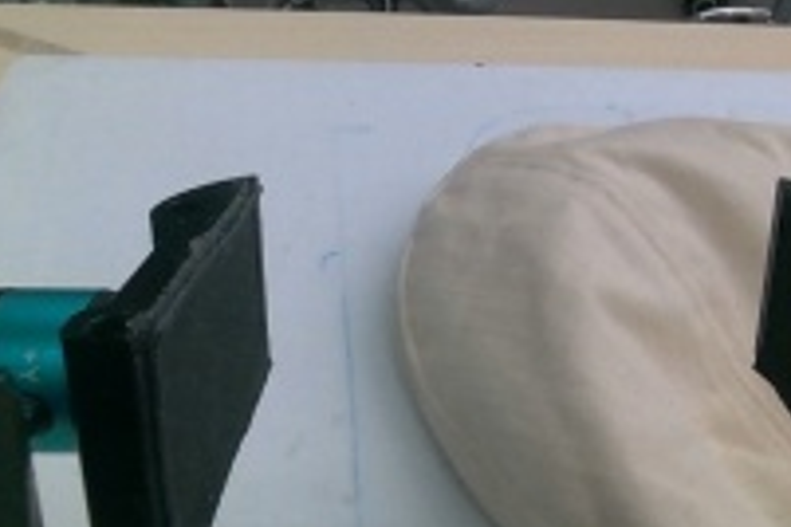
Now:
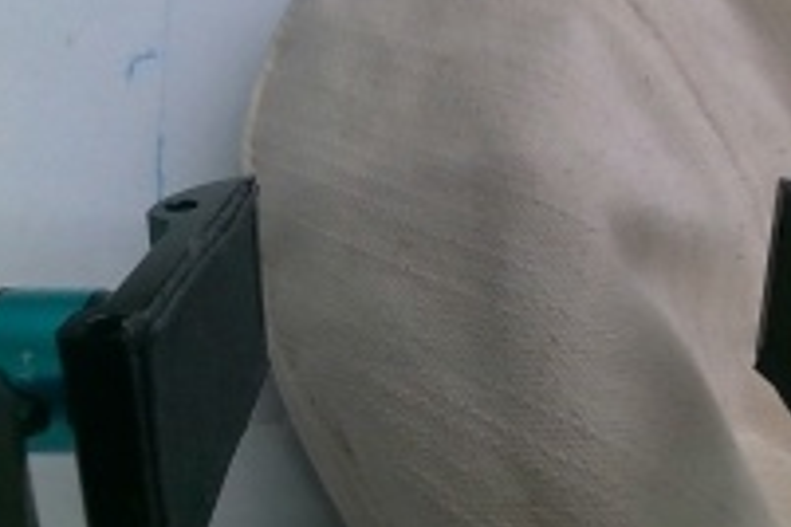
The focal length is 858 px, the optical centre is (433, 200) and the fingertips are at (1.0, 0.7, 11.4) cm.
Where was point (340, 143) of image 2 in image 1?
[454, 278]
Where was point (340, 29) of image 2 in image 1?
[449, 222]
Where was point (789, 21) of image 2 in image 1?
[703, 198]
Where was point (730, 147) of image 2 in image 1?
[673, 267]
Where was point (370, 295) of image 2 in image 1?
[476, 346]
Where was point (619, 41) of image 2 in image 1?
[599, 212]
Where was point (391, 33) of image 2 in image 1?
[478, 220]
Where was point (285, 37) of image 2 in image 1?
[417, 231]
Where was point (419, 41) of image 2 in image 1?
[492, 222]
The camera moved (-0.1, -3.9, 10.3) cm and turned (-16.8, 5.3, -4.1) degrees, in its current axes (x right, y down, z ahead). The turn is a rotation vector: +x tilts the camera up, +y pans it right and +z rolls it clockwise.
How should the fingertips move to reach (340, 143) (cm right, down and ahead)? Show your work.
Same point in image 1: (454, 278)
Lens distortion: small
Without the rotation = (454, 278) rotated by (16.8, -5.3, 4.1) degrees = (377, 22)
Shift in y = 22 − 143 = -121 px
Pixels from centre = 22 − 200 = -178 px
Depth = (focal length × move down − pixels from centre × move ahead) ÷ shift = (858 × (-3.9) − (-178) × 10.3) ÷ (-121) = (-3346.2 − (-1833.4)) ÷ (-121) = -1512.8 ÷ (-121) = 12.5 cm
Right of the camera = (x − centre x) × depth ÷ focal length = (340 − 433) × 12.5 ÷ 858 = -1.4 cm
Down from the camera = (y − centre y) × depth ÷ focal length = (143 − 200) × 12.5 ÷ 858 = -0.8 cm
From the fingertips = (right, down, depth) − fingertips = (-1.4, -0.8, 12.5) − (1.0, 0.7, 11.4) = (-2.4, -1.5, 1.1) cm
Between the fingers? no
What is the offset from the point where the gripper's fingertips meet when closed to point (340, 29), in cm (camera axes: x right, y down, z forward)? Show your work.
Same point in image 1: (449, 222)
Lens distortion: small
Without the rotation = (449, 222) rotated by (16.8, -5.3, 4.1) degrees = (376, -37)
Shift in y = -37 − 29 = -66 px
Pixels from centre = -37 − 200 = -237 px
Depth = (focal length × move down − pixels from centre × move ahead) ÷ shift = (858 × (-3.9) − (-237) × 10.3) ÷ (-66) = (-3346.2 − (-2441.1)) ÷ (-66) = -905.1 ÷ (-66) = 13.7 cm
Right of the camera = (x − centre x) × depth ÷ focal length = (340 − 433) × 13.7 ÷ 858 = -1.5 cm
Down from the camera = (y − centre y) × depth ÷ focal length = (29 − 200) × 13.7 ÷ 858 = -2.7 cm
From the fingertips = (right, down, depth) − fingertips = (-1.5, -2.7, 13.7) − (1.0, 0.7, 11.4) = (-2.5, -3.4, 2.3) cm
Between the fingers? no
